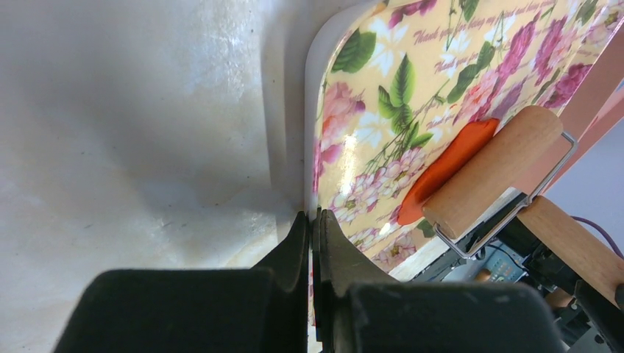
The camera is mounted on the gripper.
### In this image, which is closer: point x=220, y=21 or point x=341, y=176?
Point x=220, y=21.

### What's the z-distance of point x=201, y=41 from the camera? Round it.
~8 centimeters.

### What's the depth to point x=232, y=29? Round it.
~8 centimeters.

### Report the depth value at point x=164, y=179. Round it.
~10 centimeters.

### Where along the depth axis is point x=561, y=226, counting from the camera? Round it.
~22 centimeters.

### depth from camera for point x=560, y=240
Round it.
~22 centimeters.

